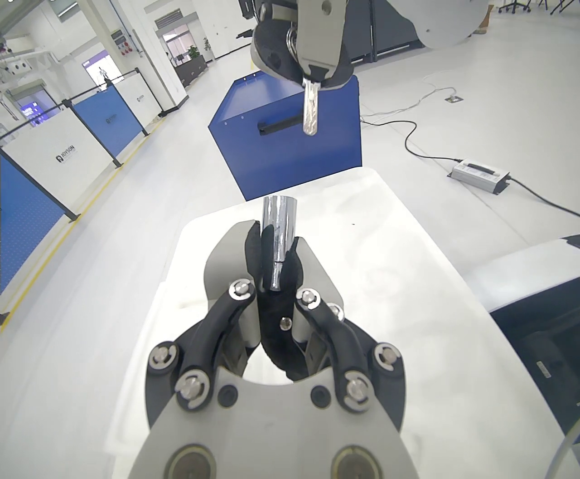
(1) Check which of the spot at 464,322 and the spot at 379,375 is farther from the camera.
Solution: The spot at 464,322.
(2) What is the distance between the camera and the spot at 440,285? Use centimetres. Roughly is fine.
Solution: 34 cm.
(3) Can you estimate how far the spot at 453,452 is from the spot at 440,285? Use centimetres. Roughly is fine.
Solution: 22 cm.
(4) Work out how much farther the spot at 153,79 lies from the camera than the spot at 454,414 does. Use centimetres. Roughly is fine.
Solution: 454 cm.
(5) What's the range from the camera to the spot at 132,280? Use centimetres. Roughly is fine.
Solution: 155 cm.
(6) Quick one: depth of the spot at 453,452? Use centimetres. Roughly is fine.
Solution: 21 cm.
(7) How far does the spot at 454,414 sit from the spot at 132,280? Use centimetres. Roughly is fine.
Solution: 182 cm.
